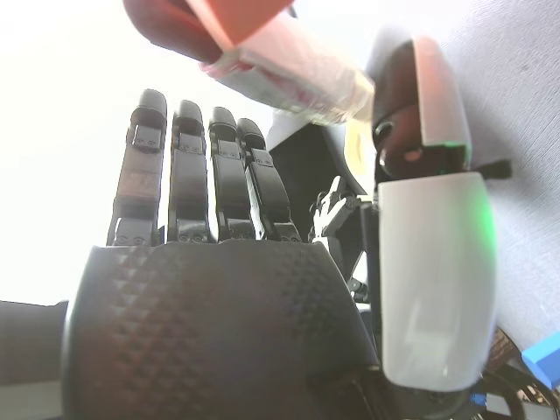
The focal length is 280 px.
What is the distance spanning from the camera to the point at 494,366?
34.2cm

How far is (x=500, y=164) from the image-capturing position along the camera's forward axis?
0.166m

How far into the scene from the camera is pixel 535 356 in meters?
0.202

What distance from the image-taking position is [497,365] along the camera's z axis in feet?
1.122
